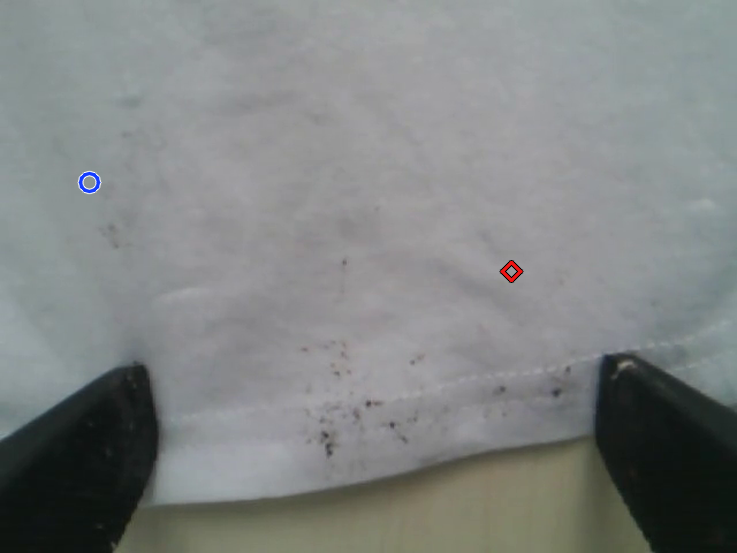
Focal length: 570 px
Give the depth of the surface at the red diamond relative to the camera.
11.6 centimeters.
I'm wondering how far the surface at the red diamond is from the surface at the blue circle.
8.5 centimeters.
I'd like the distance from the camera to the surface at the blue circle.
10.9 centimeters.
